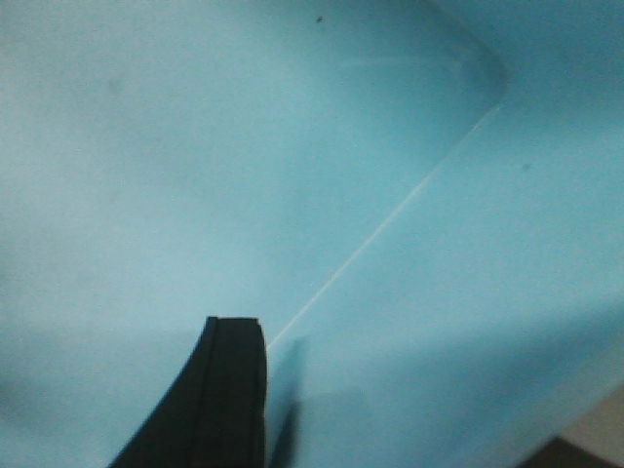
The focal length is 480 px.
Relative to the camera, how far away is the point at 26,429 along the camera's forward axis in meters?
0.149

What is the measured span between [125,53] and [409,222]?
0.303ft

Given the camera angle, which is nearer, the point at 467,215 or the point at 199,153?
the point at 467,215

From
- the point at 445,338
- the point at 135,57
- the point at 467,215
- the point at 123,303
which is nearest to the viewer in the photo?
the point at 445,338

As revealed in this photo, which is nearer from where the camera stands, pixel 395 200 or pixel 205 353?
pixel 205 353

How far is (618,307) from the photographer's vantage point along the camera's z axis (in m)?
0.066

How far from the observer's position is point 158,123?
14.1 cm

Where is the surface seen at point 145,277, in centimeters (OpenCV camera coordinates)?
(-5.1, 1.8, 14.9)

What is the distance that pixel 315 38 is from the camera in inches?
5.23

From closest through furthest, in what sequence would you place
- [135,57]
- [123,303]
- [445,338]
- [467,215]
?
[445,338], [467,215], [135,57], [123,303]

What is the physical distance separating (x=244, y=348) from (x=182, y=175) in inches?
2.69

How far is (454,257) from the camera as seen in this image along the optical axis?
9.7cm

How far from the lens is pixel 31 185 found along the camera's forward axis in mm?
144

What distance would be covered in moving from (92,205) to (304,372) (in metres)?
0.081

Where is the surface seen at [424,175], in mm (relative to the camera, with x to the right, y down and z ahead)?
(33, -12, 139)

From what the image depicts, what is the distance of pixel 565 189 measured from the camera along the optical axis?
84 millimetres

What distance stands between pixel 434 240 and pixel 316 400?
0.146 ft

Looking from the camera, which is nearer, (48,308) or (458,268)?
(458,268)

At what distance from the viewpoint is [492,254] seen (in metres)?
0.087

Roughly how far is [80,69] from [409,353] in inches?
4.65

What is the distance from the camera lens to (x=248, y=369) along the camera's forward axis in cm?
8.7

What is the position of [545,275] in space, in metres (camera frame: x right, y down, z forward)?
(0.034, 0.008, 0.070)

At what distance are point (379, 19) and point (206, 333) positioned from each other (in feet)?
0.300
